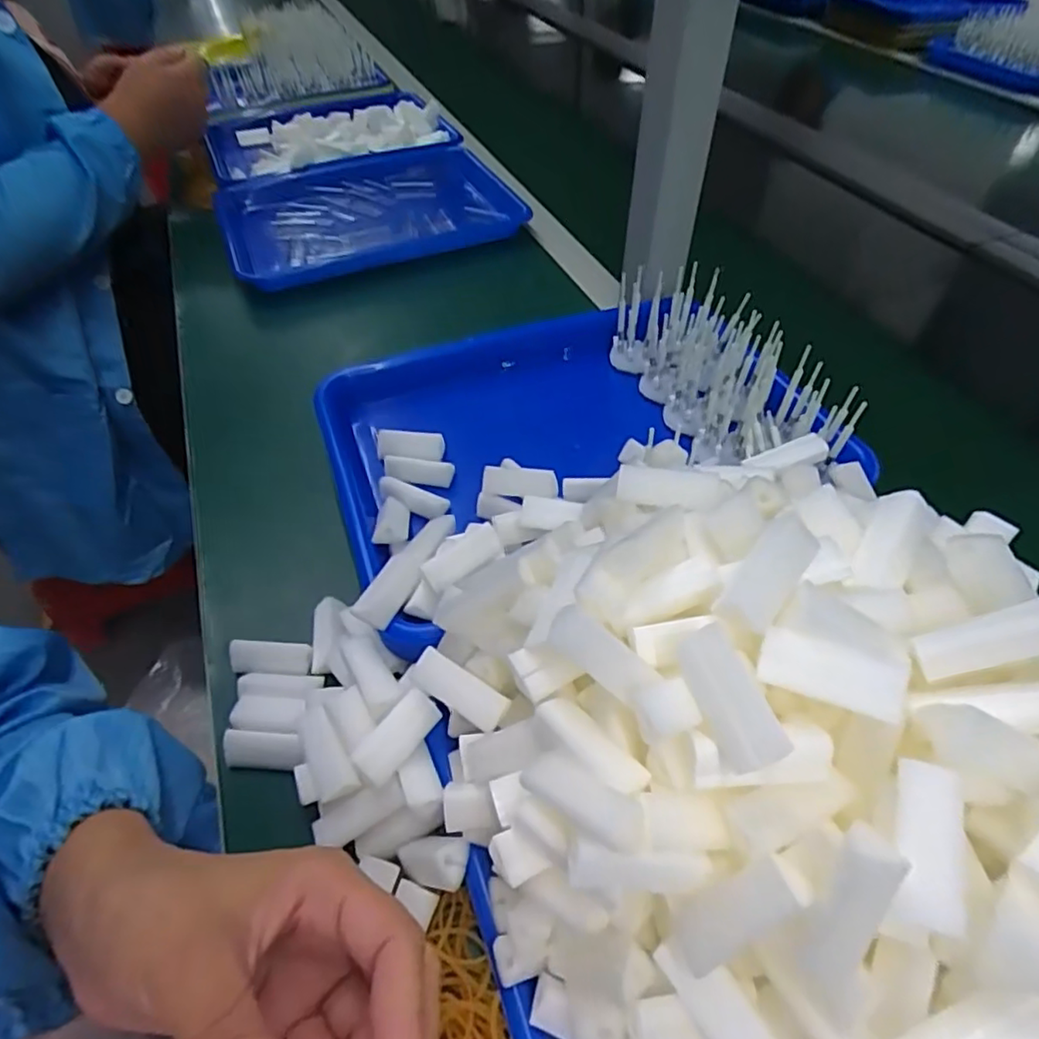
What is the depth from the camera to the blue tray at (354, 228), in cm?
72.8
